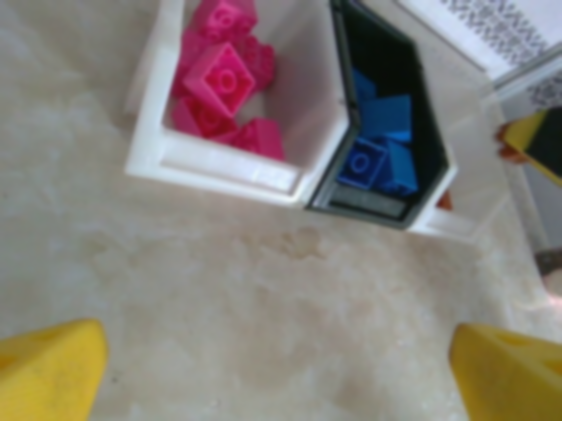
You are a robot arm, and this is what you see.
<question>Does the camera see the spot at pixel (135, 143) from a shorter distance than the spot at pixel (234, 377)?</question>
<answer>Yes.</answer>
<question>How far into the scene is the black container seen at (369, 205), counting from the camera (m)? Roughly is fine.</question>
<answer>The black container seen at (369, 205) sits 0.28 m from the camera.</answer>
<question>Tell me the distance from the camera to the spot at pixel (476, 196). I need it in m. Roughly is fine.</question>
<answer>The camera's distance to the spot at pixel (476, 196) comes out to 0.37 m.</answer>
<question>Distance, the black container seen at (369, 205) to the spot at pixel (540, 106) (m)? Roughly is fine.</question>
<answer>Measured point to point, the black container seen at (369, 205) and the spot at pixel (540, 106) are 0.71 m apart.</answer>
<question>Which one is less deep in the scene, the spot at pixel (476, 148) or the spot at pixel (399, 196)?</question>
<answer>For the spot at pixel (476, 148) versus the spot at pixel (399, 196), closer to the camera is the spot at pixel (399, 196).</answer>
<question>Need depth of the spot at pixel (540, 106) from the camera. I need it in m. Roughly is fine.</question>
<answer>The distance from the camera to the spot at pixel (540, 106) is 0.73 m.</answer>
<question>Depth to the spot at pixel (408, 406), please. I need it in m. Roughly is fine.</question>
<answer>The camera's distance to the spot at pixel (408, 406) comes out to 0.28 m.</answer>
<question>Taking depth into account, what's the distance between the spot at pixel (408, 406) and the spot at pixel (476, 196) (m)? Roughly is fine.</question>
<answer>As the crow flies, the spot at pixel (408, 406) to the spot at pixel (476, 196) is 0.23 m.</answer>
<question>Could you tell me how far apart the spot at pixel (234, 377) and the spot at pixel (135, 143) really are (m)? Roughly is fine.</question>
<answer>Measured point to point, the spot at pixel (234, 377) and the spot at pixel (135, 143) are 0.14 m apart.</answer>
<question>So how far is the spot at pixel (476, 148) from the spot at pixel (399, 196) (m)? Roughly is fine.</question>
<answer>The distance from the spot at pixel (476, 148) to the spot at pixel (399, 196) is 0.16 m.</answer>
